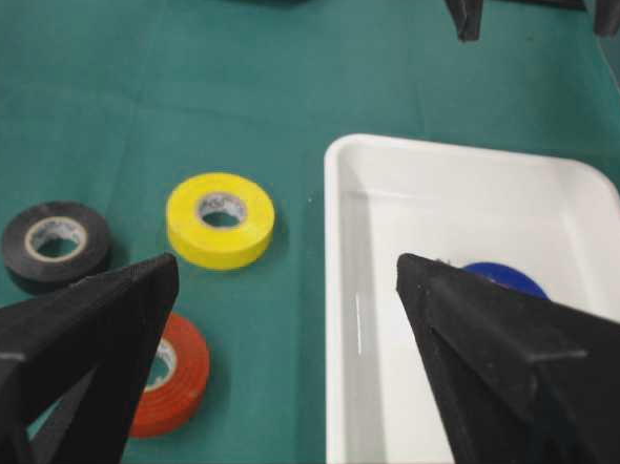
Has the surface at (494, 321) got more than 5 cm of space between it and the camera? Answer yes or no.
yes
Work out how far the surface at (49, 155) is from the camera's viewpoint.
49 cm.
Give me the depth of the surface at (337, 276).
40 cm from the camera.
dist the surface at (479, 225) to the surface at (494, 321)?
Roughly 42 cm.
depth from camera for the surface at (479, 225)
51 cm from the camera.
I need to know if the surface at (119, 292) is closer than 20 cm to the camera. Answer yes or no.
yes
